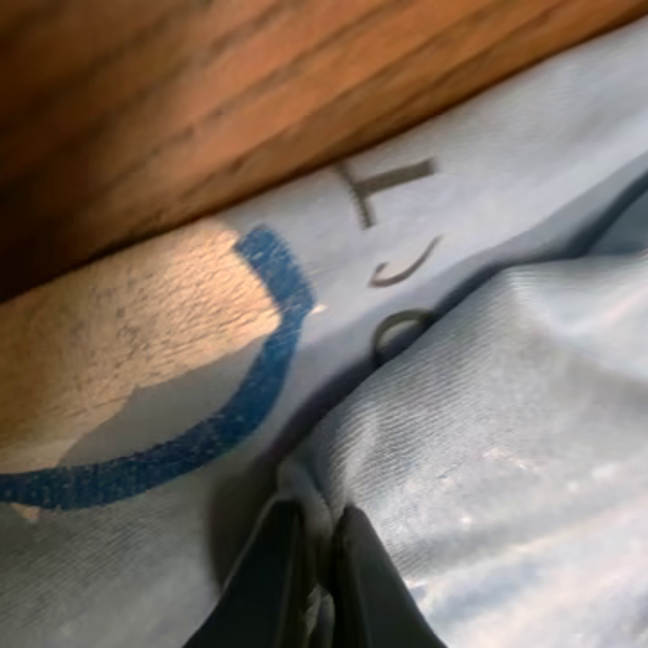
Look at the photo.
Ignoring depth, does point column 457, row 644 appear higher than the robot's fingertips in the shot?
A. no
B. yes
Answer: A. no
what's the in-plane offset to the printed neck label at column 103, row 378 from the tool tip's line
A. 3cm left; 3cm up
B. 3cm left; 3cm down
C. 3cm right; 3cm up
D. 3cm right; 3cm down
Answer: A. 3cm left; 3cm up
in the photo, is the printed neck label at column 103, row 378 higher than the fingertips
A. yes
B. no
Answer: A. yes
